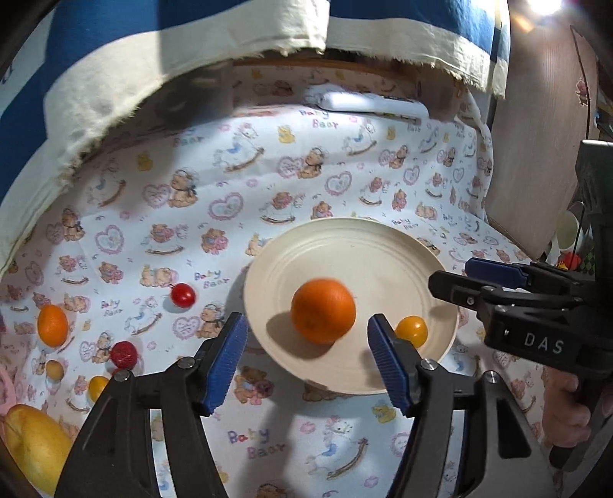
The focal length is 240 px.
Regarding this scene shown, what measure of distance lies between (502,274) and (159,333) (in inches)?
11.93

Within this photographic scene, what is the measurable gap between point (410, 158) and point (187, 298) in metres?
0.324

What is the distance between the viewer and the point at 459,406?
5.5cm

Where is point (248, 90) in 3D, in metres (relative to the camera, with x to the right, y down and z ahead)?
(-0.074, -0.216, 0.247)

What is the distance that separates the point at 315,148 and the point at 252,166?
2.56 inches

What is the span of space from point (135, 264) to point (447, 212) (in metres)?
0.472

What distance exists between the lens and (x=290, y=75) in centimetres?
26.4

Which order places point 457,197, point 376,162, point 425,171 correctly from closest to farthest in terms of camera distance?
1. point 376,162
2. point 425,171
3. point 457,197

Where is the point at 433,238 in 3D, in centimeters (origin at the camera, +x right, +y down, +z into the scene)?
(17.7, -2.4, 28.9)

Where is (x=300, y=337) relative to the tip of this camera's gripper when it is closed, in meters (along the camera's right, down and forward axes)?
(-0.004, 0.032, 0.053)

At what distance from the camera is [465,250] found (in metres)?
0.293

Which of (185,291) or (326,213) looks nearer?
(185,291)

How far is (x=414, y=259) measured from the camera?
0.794 ft

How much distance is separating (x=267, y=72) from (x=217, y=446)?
41.4 cm

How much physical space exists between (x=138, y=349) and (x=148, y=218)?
4.94 inches

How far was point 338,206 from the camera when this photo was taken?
291 mm

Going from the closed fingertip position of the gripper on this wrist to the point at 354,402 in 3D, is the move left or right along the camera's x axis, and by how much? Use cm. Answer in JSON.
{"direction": "right", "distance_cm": 3.7}

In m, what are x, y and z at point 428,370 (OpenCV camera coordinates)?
(0.043, 0.040, 0.067)

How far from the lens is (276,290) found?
217 millimetres

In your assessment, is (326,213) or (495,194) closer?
(326,213)

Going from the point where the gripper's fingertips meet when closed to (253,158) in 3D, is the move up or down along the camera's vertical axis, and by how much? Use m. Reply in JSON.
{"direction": "up", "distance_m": 0.124}

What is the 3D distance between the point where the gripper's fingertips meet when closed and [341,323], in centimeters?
3.4

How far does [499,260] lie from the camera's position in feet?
0.889

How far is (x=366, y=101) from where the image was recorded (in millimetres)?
209

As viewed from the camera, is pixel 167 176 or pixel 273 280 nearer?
pixel 167 176

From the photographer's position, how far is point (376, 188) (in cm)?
29.9

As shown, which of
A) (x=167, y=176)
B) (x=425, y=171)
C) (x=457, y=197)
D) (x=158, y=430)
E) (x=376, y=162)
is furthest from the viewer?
(x=457, y=197)
